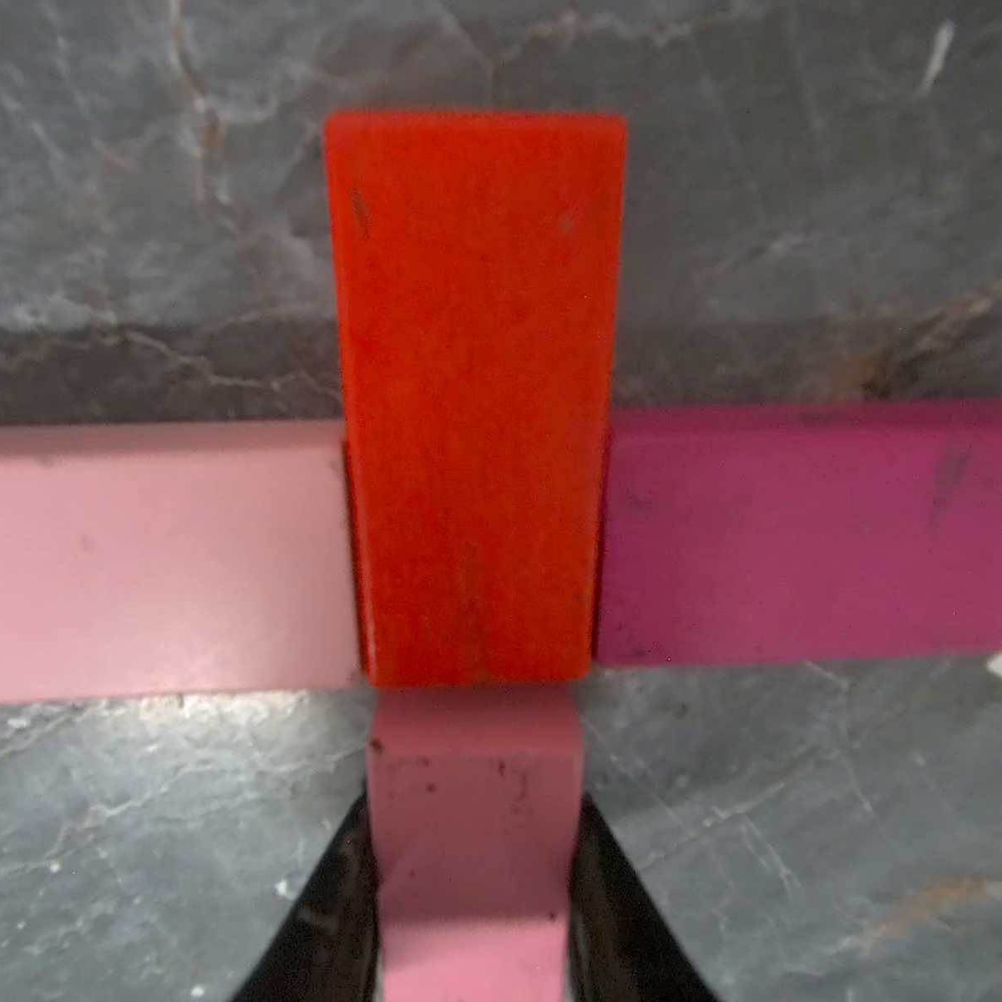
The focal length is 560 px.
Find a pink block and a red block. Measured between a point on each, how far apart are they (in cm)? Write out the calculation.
Pink block: at (19, 565), depth ~ 6.2 cm
Red block: at (475, 206), depth ~ 5.2 cm
Gap in the image plane ~ 6.0 cm
Depth gap = 6.2 - 5.2 = 1.0 cm
Total distance = sqrt(gap in the image plane**2 + depth gap**2) = sqrt(6.0**2 + 1.0**2) = 6.1 cm
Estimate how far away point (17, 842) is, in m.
0.094
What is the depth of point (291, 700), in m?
0.087
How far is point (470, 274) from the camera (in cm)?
5.4
